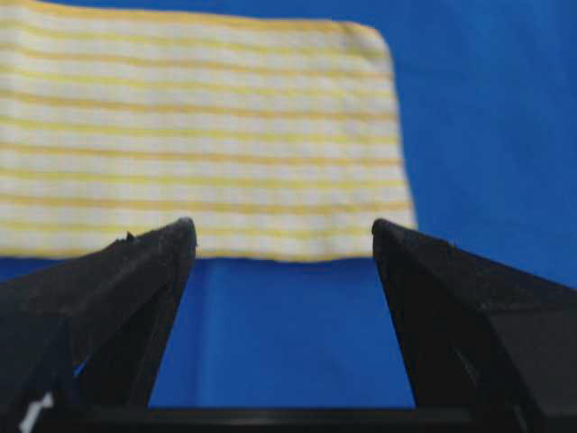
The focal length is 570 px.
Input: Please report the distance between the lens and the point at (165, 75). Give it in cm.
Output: 30.5 centimetres
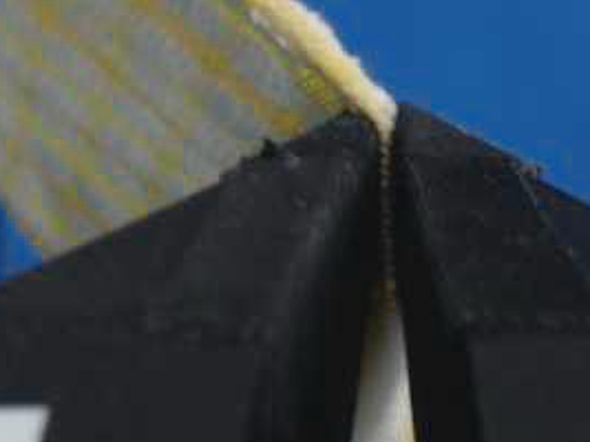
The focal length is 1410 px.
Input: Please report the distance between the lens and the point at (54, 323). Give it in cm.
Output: 9.4 centimetres
